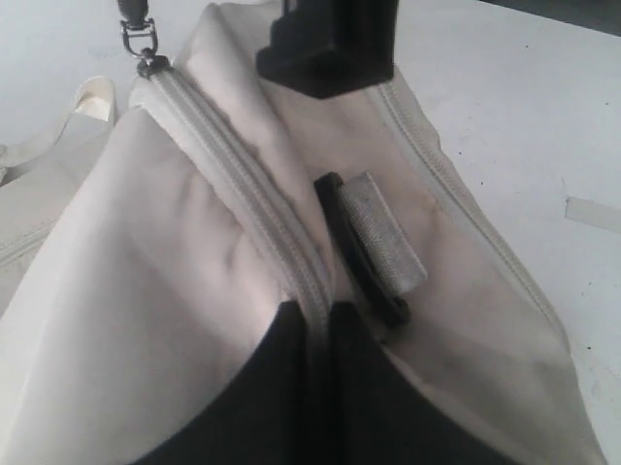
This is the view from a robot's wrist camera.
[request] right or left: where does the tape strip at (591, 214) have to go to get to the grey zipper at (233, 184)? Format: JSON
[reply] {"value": "left"}
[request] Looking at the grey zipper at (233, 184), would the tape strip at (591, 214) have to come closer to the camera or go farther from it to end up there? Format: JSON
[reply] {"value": "closer"}
